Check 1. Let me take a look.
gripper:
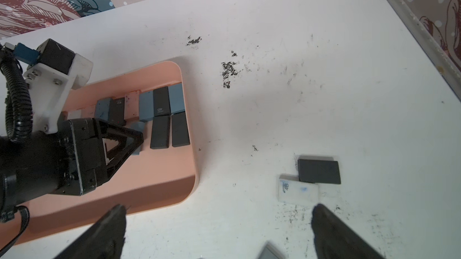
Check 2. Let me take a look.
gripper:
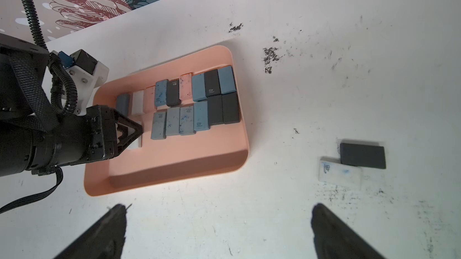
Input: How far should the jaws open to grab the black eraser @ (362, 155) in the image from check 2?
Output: 1.1 in
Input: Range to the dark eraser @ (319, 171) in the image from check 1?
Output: 8.9 in
